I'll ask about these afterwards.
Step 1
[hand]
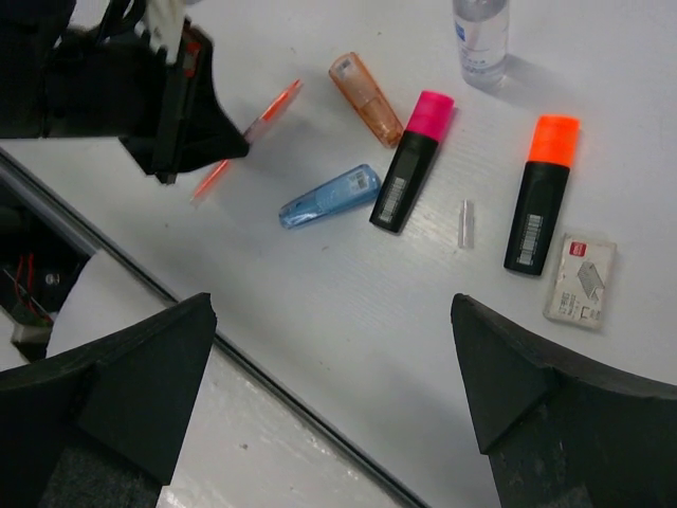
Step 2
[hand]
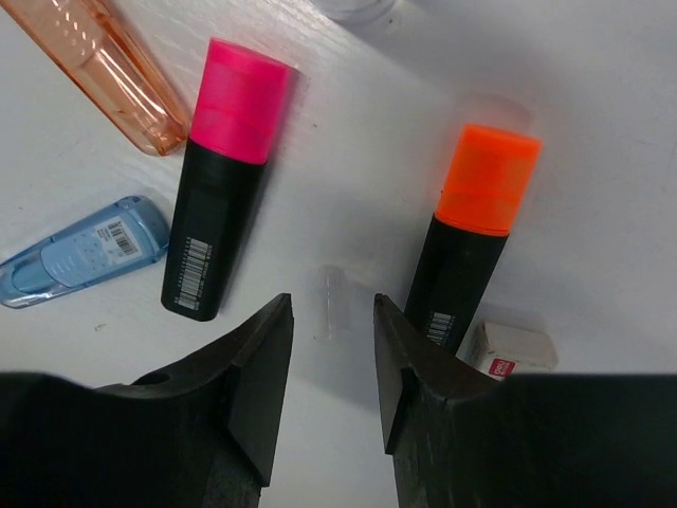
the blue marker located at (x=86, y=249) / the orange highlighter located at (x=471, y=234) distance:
143 mm
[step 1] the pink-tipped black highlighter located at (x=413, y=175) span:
106 mm
